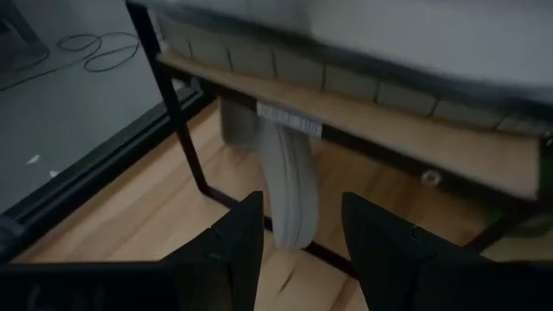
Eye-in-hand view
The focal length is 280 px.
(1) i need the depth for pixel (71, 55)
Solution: roughly 200.3 centimetres
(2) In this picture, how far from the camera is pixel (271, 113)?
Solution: roughly 14.9 centimetres
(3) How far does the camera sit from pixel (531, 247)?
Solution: roughly 24.3 centimetres
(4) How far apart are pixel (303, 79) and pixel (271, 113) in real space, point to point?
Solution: roughly 2.4 centimetres
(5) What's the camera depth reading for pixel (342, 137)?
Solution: roughly 13.7 centimetres
